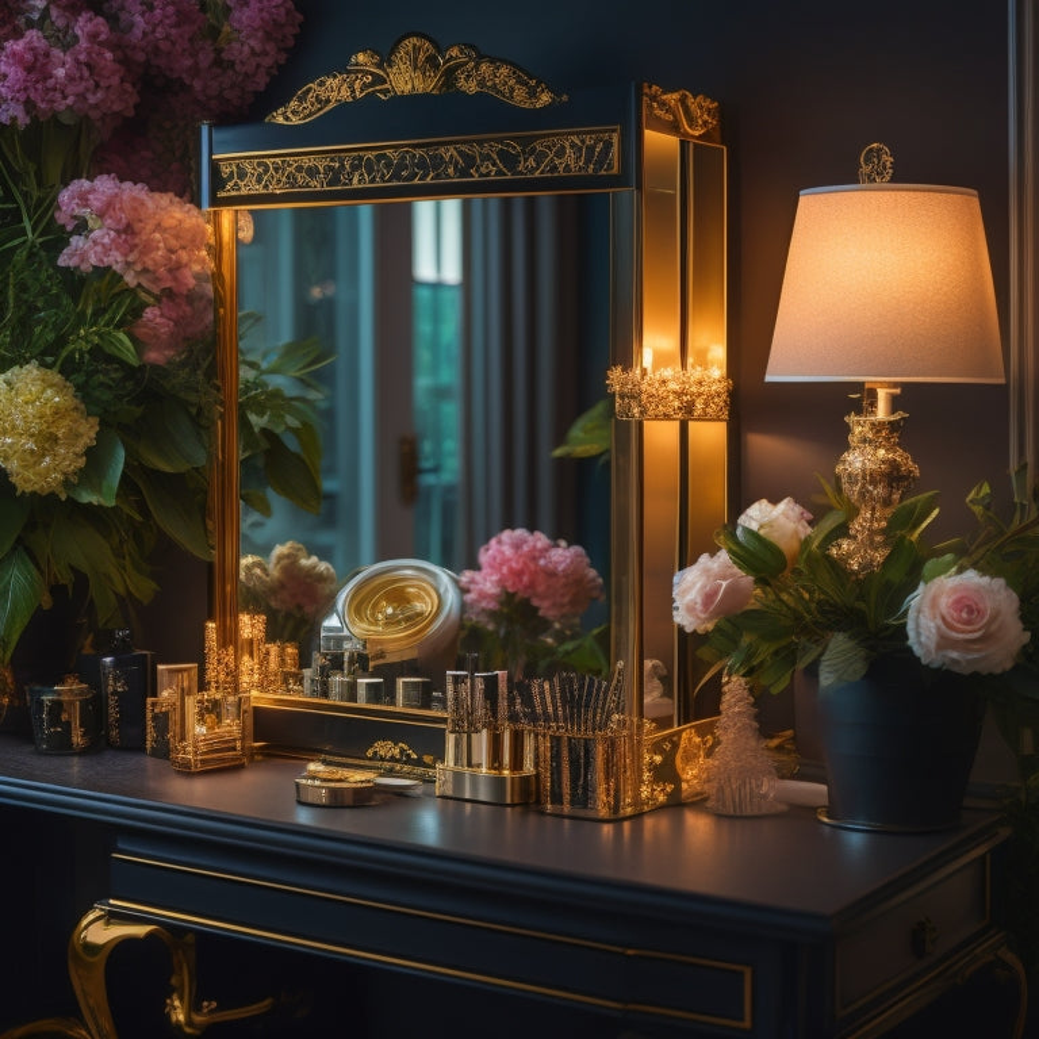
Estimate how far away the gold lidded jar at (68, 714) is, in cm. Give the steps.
Opposite edges: (70, 675), (70, 754)
True span: about 12.0 cm
Span in pixels = 754 - 675 = 79 px
Focal length: about 1730 px
Distance = focal length * true span / span in pixels = 1730 * 12.0 / 79 = 262.8 cm
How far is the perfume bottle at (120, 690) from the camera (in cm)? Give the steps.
Opposite edges: (117, 629), (112, 748)
True span: about 18.3 cm
Span in pixels = sqrt((117 - 112)^2 + (748 - 629)^2) = 119 px
Distance = focal length * true span / span in pixels = 1730 * 18.3 / 119 = 266.0 cm
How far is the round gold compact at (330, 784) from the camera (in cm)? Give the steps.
Opposite edges: (294, 783), (376, 787)
True span: about 10.6 cm
Span in pixels = sqrt((376 - 294)^2 + (787 - 783)^2) = 82 px
Distance = focal length * true span / span in pixels = 1730 * 10.6 / 82 = 223.6 cm
